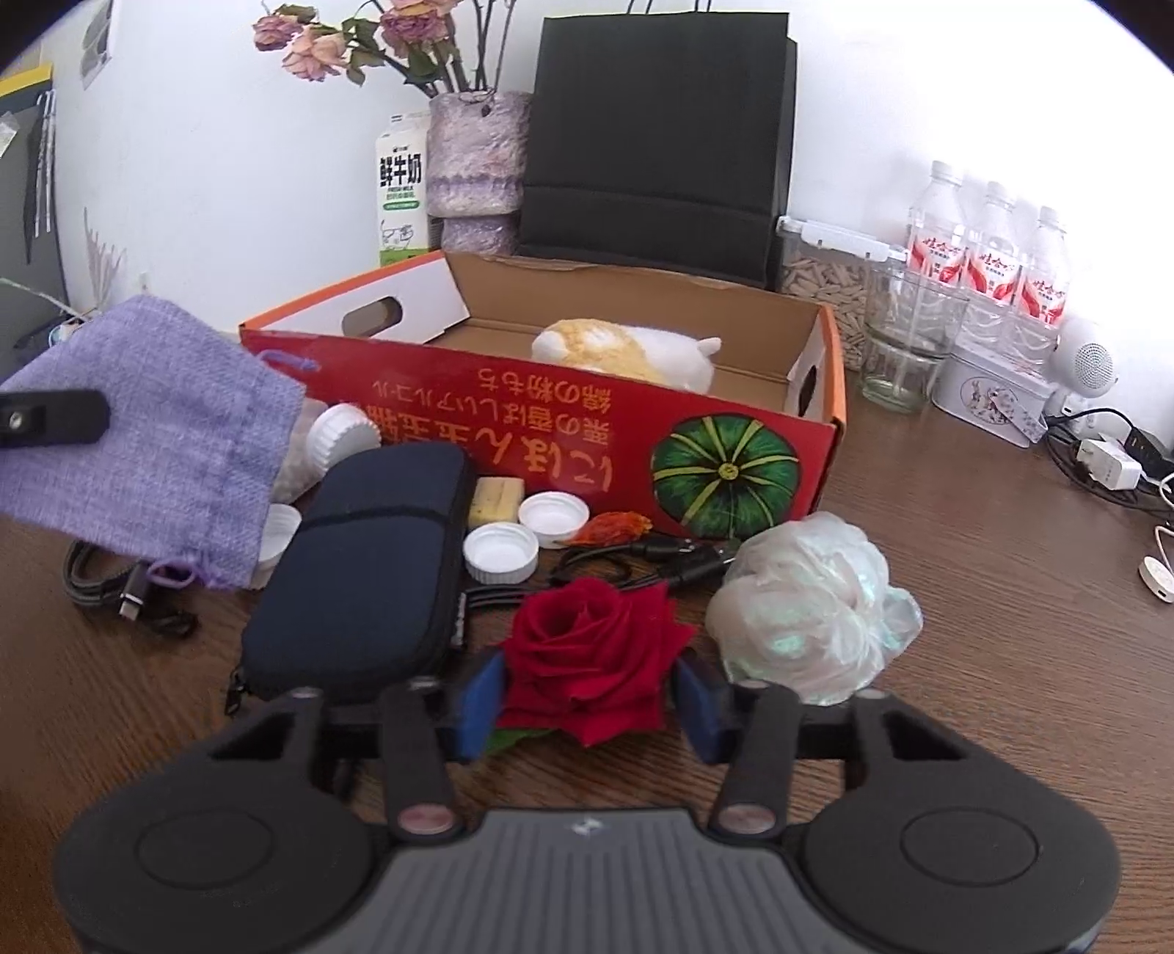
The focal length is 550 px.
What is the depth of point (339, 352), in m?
0.245
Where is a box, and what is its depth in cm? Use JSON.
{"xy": [513, 410], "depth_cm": 23.0}
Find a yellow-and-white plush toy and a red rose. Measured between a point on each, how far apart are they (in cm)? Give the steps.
Yellow-and-white plush toy: at (624, 352), depth: about 27.6 cm
Red rose: at (594, 646), depth: about 13.3 cm
Difference in the image plane: about 12.3 cm
Depth difference = 27.6 - 13.3 = 14.3 cm
Straight-line distance = sqrt(difference in the image plane^2 + depth difference^2) = sqrt(12.3^2 + 14.3^2) = 18.9 cm
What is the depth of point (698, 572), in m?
0.207
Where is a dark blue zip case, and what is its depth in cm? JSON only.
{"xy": [366, 557], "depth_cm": 17.1}
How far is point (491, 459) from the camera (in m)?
0.253
